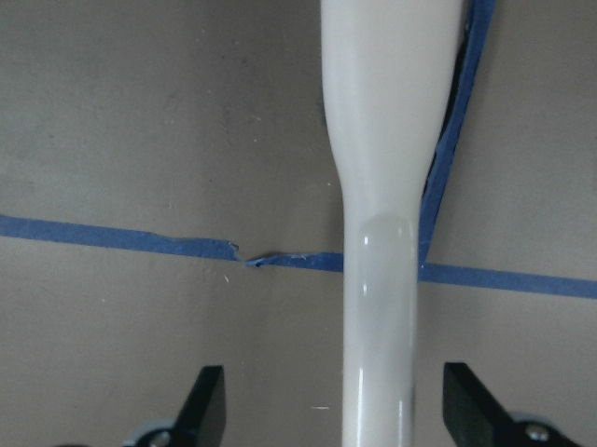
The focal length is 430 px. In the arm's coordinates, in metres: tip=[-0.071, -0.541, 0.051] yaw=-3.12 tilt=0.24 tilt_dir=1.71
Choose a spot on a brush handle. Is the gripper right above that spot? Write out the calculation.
Brush handle: at (388, 48)
Spot straight below the gripper: (333, 382)
Offset right in the image ≈ 0.013 m
Offset up in the image ≈ 0.115 m
Image right, in the arm's axes = (cos(yaw), sin(yaw)) = (cos(-3.12), sin(-3.12)) = (-1.000, -0.022)
Image up, in the arm's axes = (-sin(yaw), cos(yaw)) = (0.022, -1.000)
Move = offset right × image right + offset up × image up = 0.013 × (-1.000, -0.022) + 0.115 × (0.022, -1.000) = (-0.010, -0.115) m
New position = tip + move = (-0.071, -0.541) + (-0.010, -0.115) = (-0.081, -0.656) m
Length of the move = √((-0.010)² + (-0.115)²) = 0.115 m
Lined up (within 0.02 m)? 0.115 ≥ 0.02, so no
